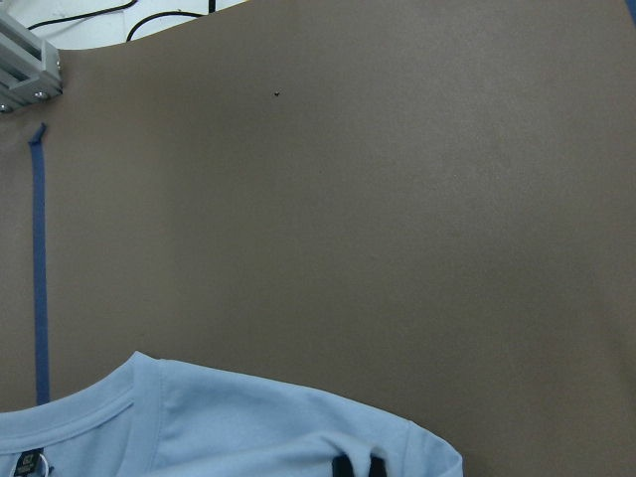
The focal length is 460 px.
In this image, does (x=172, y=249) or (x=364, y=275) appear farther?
(x=172, y=249)

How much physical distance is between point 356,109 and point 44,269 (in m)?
0.236

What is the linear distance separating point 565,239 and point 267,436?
0.191 meters

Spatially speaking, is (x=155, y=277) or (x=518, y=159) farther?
(x=155, y=277)

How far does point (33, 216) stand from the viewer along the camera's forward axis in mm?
326

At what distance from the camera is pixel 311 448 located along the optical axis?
0.242m

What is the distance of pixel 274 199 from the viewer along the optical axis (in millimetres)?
285

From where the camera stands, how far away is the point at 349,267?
0.265 m

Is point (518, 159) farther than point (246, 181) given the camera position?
No

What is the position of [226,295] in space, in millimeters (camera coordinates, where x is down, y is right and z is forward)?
(36, -56, 278)

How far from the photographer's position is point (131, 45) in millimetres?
340

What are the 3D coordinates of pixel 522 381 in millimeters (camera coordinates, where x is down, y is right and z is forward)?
(73, 103, 232)

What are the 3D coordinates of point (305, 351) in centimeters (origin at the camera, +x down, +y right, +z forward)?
(6.5, -0.8, 26.0)

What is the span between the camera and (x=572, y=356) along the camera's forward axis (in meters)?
0.229

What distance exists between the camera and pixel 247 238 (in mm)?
283

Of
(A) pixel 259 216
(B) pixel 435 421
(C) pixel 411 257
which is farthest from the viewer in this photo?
(A) pixel 259 216

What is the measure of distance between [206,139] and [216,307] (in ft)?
0.368

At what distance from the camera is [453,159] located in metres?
0.265

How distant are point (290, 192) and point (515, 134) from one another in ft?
0.441

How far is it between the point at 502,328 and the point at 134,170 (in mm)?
252

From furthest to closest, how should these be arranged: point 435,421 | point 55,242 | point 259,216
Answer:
point 55,242 → point 259,216 → point 435,421

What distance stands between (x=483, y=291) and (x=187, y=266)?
0.176 m

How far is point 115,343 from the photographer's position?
0.946ft
